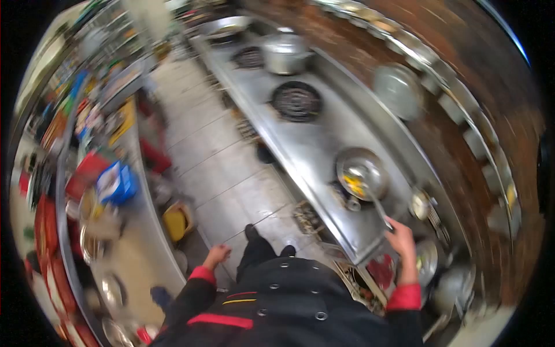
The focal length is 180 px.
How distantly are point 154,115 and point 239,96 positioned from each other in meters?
1.142

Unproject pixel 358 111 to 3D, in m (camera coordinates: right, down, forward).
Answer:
(0.512, -0.405, 1.023)

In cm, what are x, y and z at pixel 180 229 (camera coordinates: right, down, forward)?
(-71.1, 39.6, 108.4)

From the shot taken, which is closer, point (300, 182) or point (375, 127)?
point (300, 182)

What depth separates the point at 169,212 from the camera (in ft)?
3.625

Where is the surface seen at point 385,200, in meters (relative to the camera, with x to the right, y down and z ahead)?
(0.549, 0.138, 0.808)

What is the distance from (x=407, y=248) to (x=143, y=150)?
1780 millimetres

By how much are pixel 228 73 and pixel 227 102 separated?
0.311 m

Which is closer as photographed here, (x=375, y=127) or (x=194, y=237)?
(x=375, y=127)

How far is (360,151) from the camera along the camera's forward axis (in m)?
0.807

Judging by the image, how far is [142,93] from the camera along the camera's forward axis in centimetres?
125.5

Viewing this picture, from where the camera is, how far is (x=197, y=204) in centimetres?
147.0

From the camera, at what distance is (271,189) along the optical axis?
165.2 centimetres

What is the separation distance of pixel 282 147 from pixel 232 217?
2.991 ft

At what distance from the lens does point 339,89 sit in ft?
3.399

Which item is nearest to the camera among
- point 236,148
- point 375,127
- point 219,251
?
point 219,251

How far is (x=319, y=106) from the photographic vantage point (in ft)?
3.464

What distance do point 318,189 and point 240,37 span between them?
4.866 ft

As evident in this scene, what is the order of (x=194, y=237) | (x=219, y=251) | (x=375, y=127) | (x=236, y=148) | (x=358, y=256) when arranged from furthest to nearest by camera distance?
(x=236, y=148) > (x=194, y=237) > (x=375, y=127) > (x=358, y=256) > (x=219, y=251)

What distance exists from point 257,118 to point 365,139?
0.703 m

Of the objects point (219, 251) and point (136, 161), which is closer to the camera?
point (219, 251)

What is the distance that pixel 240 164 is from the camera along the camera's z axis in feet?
5.706

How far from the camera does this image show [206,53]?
1259 millimetres
